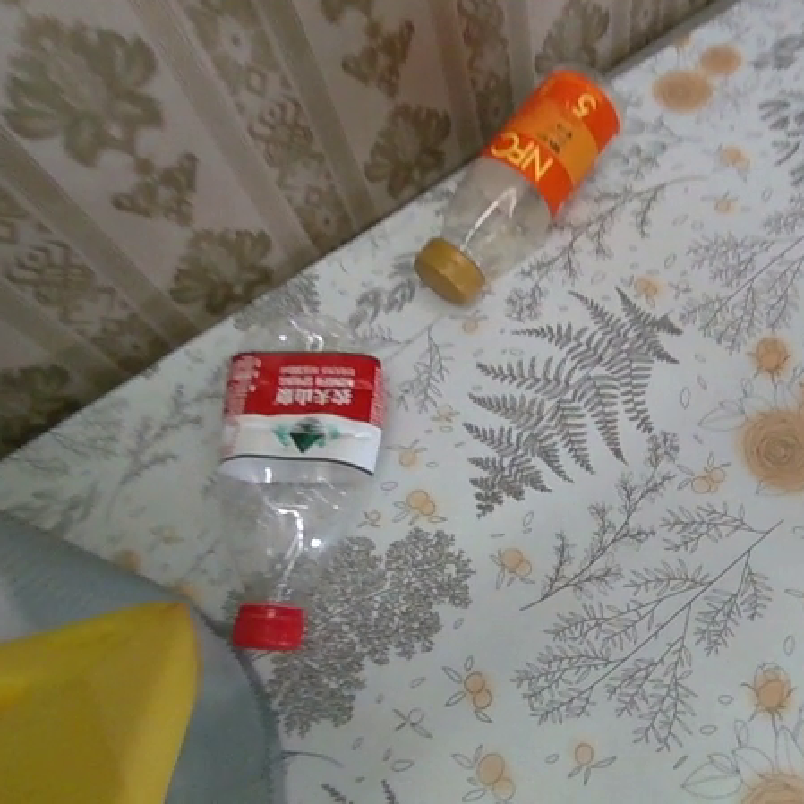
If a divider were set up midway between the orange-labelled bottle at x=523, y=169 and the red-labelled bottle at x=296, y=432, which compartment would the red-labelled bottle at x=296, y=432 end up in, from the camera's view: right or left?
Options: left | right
left
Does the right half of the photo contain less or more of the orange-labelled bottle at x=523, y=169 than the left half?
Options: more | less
more
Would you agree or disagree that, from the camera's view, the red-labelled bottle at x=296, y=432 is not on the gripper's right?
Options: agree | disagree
agree
